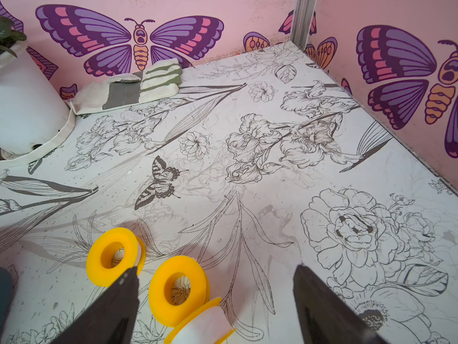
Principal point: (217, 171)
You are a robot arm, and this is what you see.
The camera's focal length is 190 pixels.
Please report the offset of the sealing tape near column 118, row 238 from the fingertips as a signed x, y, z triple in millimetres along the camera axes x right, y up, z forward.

(-116, -26, 133)

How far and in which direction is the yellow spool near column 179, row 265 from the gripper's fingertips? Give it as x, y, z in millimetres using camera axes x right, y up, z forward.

(-39, -45, 109)

